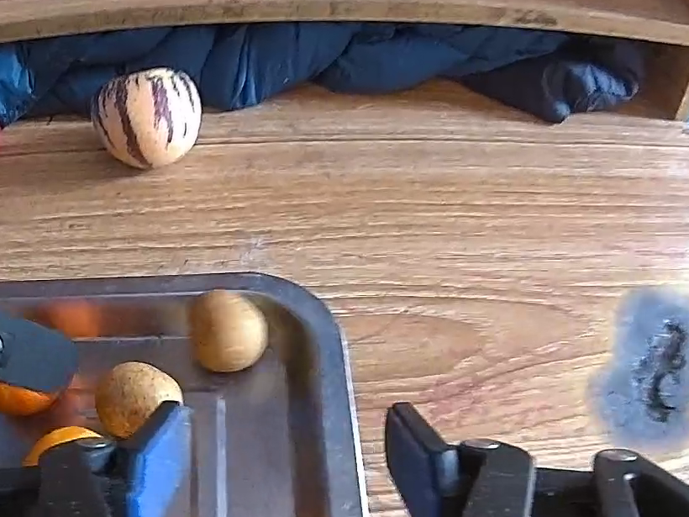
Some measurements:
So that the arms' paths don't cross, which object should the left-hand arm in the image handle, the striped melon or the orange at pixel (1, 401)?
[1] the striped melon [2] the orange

[2]

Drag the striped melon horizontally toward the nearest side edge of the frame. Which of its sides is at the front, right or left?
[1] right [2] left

[2]

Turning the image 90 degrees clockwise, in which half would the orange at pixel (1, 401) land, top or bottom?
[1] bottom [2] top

[2]

